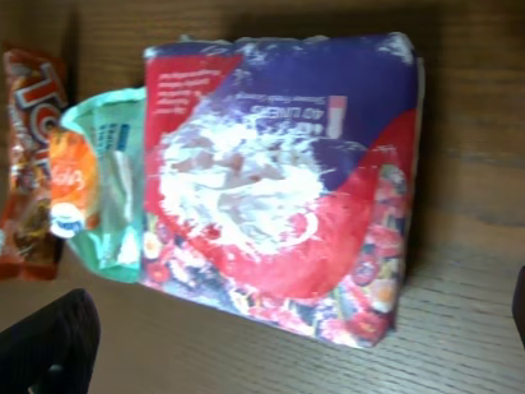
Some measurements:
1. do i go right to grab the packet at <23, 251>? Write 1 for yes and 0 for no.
0
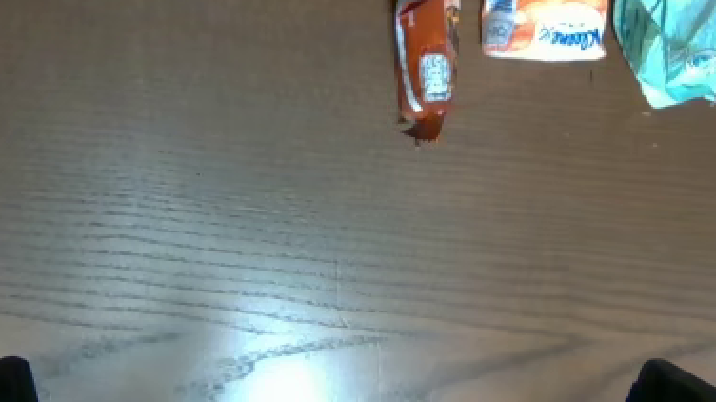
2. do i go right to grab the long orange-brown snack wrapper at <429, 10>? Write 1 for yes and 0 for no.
1
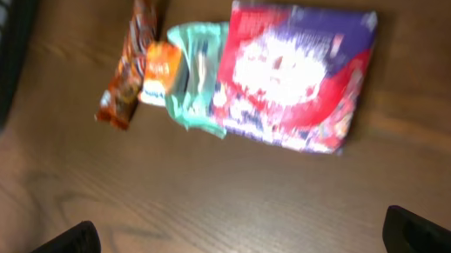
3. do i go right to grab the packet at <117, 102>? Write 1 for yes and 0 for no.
0
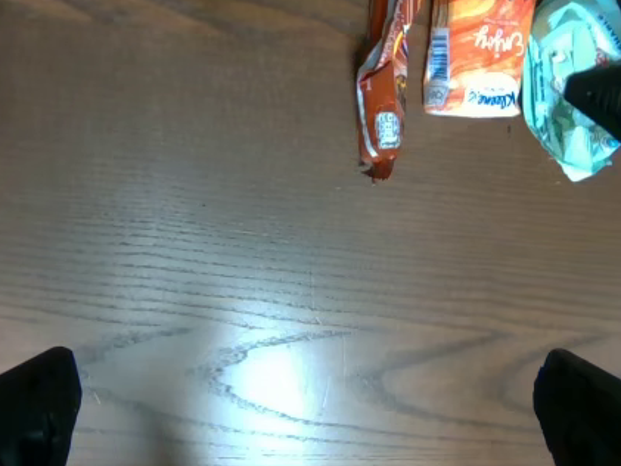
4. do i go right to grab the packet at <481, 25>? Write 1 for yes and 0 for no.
1
